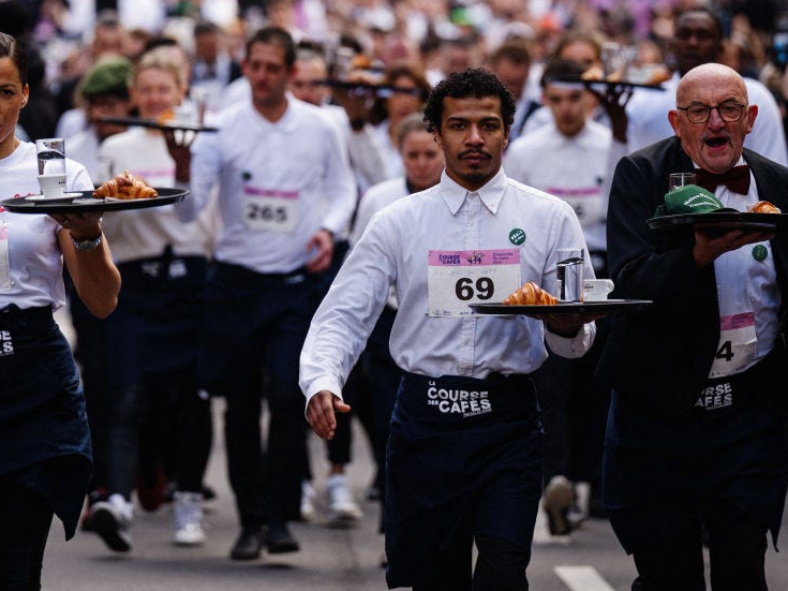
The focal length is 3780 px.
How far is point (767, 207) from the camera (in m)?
11.414
